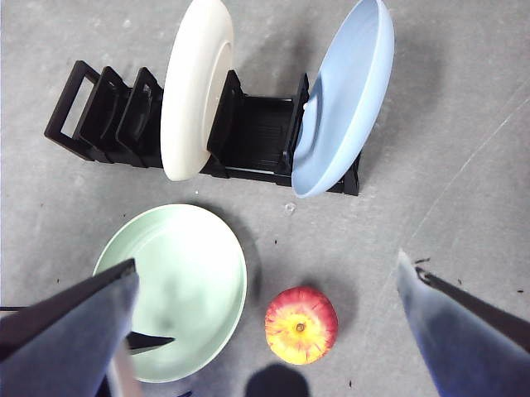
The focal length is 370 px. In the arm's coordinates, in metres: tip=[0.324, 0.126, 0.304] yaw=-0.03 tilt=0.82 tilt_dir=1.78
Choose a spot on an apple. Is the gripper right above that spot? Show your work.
Apple: at (302, 325)
Spot straight below the gripper: (331, 326)
Gap right in the image ≈ -0.026 m
Gap up in the image ≈ 0.001 m
Image right, in the arm's axes = (cos(yaw), sin(yaw)) = (cos(-0.03), sin(-0.03)) = (1.000, -0.030)
Image up, in the arm's axes = (-sin(yaw), cos(yaw)) = (0.030, 1.000)
Move = gap right × image right + gap up × image up = -0.026 × (1.000, -0.030) + 0.001 × (0.030, 1.000) = (-0.026, 0.002) m
Target = tip + move = (0.324, 0.126) + (-0.026, 0.002) = (0.298, 0.128) m
Distance to move = √((-0.026)² + 0.002²) = 0.026 m
Lined up (within 0.02 m)? 0.026 ≥ 0.02, so no
